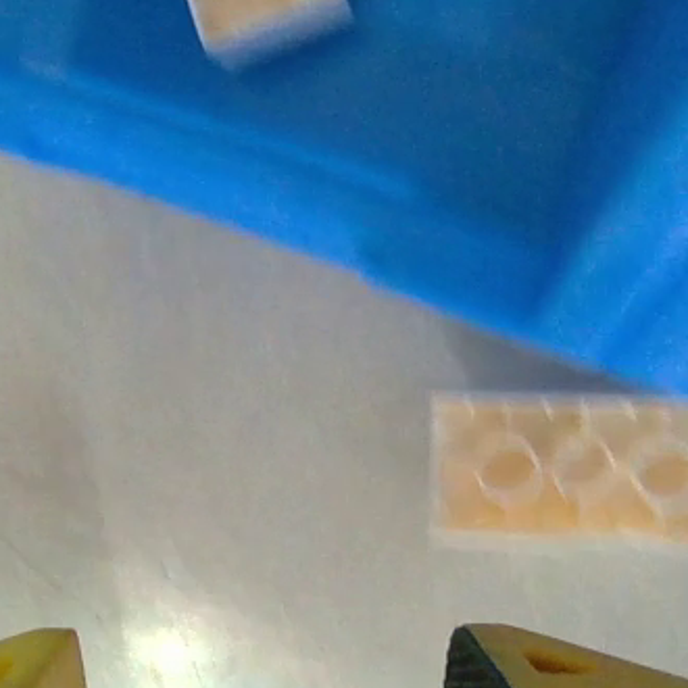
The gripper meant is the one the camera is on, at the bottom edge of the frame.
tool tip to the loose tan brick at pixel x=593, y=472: 0.106 m
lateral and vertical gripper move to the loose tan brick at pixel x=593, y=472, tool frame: right 0.070 m, down 0.024 m
